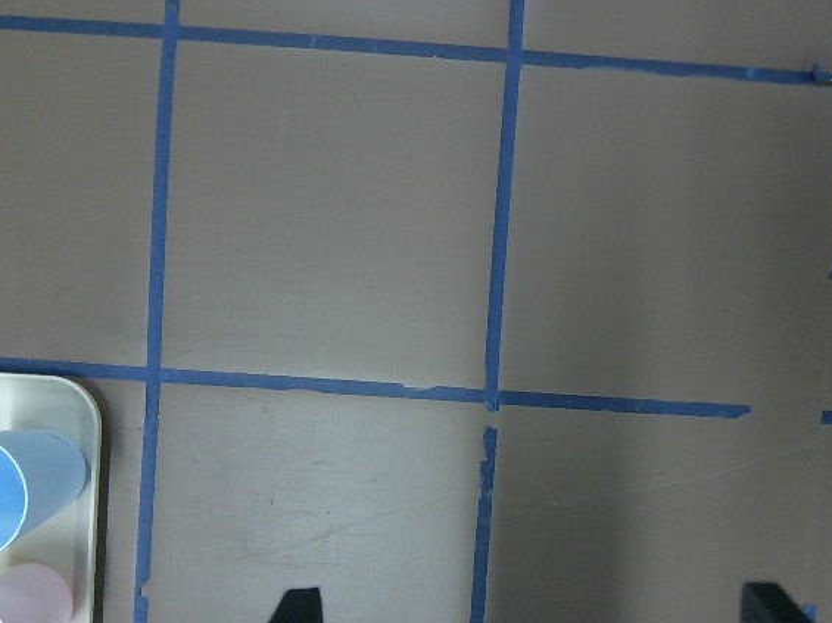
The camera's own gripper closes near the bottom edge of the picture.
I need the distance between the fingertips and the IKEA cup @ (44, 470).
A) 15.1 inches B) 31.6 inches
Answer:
A
